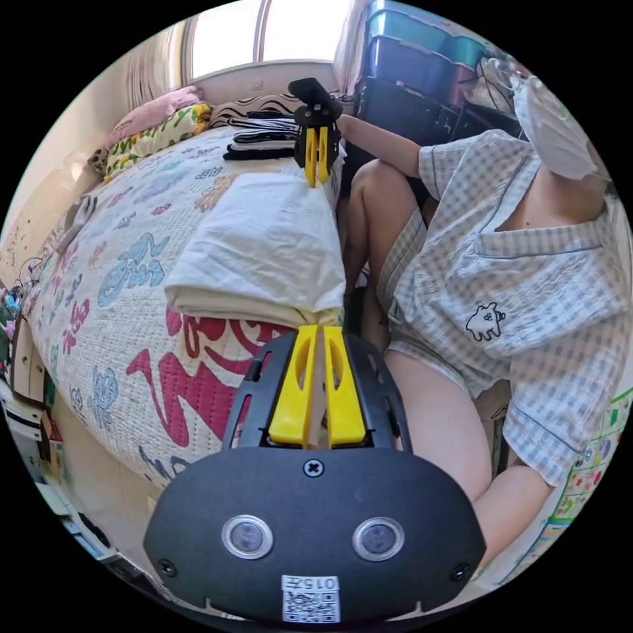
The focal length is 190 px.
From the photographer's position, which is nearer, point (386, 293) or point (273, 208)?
point (273, 208)

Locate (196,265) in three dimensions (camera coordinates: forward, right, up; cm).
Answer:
(15.3, -11.9, 5.5)

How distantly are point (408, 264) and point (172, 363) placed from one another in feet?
1.563

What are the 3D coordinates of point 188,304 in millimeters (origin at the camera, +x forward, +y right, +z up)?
(151, -124, 17)

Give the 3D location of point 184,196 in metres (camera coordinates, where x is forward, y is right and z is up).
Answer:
(0.304, -0.316, 0.296)

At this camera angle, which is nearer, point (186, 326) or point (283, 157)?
point (186, 326)

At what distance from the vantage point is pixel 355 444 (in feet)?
0.198

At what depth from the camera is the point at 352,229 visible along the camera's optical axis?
0.520m

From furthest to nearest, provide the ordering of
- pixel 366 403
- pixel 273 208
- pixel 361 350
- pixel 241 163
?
pixel 241 163 → pixel 273 208 → pixel 361 350 → pixel 366 403

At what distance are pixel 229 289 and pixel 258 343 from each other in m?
0.056

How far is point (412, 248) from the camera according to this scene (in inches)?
16.92

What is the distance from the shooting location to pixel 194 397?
0.136 m

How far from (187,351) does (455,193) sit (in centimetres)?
48.2

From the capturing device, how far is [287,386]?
0.261 feet

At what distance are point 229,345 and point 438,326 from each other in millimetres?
348

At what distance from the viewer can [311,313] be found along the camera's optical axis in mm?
170

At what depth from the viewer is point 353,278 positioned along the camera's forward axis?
0.675 metres

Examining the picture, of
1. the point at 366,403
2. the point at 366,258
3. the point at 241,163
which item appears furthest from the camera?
the point at 366,258

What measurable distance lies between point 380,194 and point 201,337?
523 mm

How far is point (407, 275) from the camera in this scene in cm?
38.9

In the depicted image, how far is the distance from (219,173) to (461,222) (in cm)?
57.9

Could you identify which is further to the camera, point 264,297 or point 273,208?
point 273,208

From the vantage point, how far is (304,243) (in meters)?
0.186
